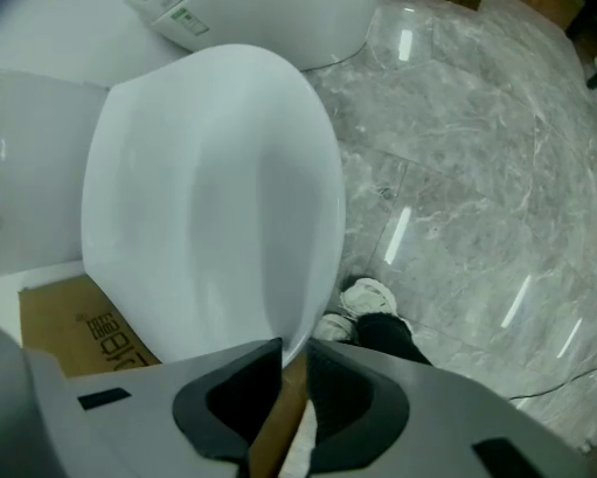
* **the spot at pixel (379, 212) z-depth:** 44.6 cm.
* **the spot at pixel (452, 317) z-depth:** 38.4 cm.
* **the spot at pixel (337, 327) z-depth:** 44.7 cm.
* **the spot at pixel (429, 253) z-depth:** 40.6 cm.
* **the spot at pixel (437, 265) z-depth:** 39.9 cm.
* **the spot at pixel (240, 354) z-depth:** 7.7 cm.
